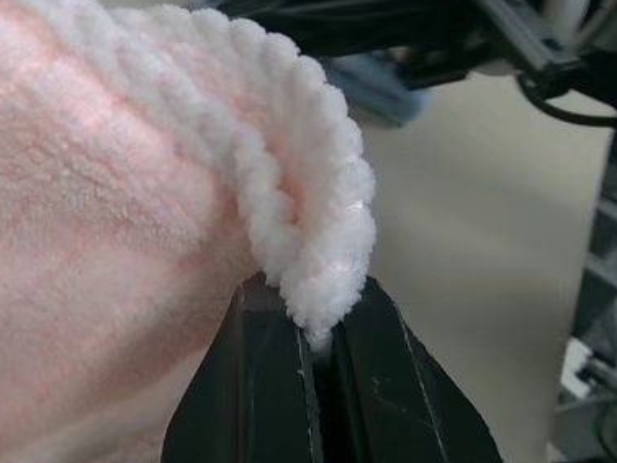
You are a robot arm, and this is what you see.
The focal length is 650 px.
The camera's distance to the surface at (190,396) comes out to 3 inches.
Checking the surface at (7,368) against the surface at (439,8), the one with less depth is the surface at (7,368).
Between the surface at (563,282) and the surface at (310,208), the nearer to the camera turns out to be the surface at (310,208).
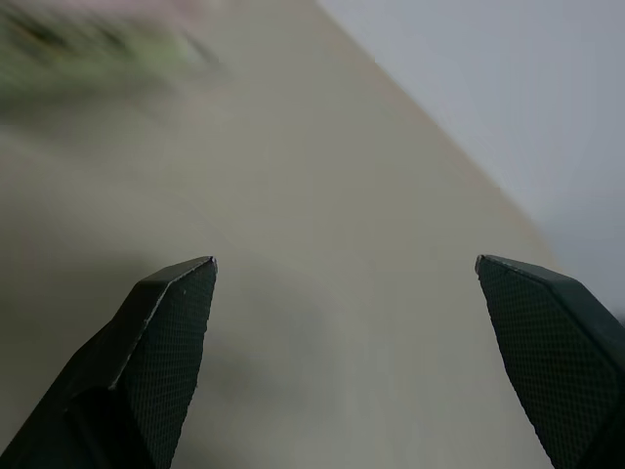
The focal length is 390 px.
The camera's distance to the surface at (182,392) comes out to 3 inches.
Checking the surface at (210,277) against the surface at (145,278), the one with less depth is the surface at (145,278).
Between the surface at (137,434) and the surface at (496,277), the nearer to the camera turns out to be the surface at (137,434).
